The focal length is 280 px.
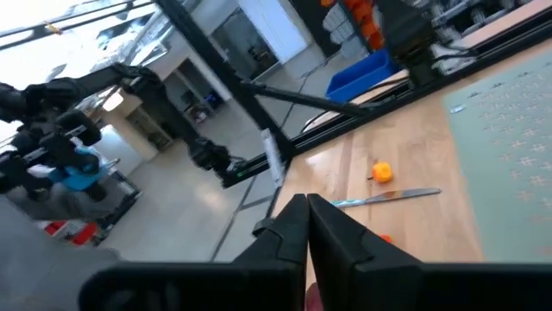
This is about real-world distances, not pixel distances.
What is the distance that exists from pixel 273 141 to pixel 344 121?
18.4 cm

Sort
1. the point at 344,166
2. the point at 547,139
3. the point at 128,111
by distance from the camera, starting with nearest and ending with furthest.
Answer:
the point at 547,139 → the point at 344,166 → the point at 128,111

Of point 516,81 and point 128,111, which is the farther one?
point 128,111

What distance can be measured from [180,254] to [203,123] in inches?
130.81

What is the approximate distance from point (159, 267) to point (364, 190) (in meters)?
0.462

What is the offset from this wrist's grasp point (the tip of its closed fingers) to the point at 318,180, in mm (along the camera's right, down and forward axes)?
(77, 31, 474)

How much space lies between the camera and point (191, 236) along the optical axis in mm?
3137

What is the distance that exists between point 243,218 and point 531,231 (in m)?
2.628

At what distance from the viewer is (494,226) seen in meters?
0.139

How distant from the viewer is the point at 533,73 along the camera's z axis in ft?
0.653

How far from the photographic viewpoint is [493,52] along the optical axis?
49.2 cm

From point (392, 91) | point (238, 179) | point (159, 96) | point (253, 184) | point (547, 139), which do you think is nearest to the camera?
point (547, 139)

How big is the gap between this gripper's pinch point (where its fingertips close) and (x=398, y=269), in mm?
70

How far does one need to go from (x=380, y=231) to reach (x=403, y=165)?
0.129 m

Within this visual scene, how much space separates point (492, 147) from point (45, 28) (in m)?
3.460

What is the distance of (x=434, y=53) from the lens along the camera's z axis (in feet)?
1.782

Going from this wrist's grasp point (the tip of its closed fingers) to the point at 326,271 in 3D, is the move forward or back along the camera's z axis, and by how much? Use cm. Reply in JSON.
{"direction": "back", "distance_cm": 3.3}

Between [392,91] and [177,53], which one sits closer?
[392,91]

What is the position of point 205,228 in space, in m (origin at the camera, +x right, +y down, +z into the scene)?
(-0.778, 0.778, 3.047)

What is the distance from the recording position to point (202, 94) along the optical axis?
5.527 m

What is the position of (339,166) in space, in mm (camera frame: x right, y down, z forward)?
(128, 18, 572)

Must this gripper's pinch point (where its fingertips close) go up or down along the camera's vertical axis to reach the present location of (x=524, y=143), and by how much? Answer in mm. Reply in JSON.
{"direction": "up", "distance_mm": 26}

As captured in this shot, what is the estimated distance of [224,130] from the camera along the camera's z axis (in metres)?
4.923

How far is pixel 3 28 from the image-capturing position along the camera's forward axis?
2369mm

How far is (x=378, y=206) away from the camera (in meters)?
0.417

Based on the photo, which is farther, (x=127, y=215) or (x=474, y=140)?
(x=127, y=215)

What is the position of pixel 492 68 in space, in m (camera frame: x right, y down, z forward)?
(0.382, -0.156, 0.487)
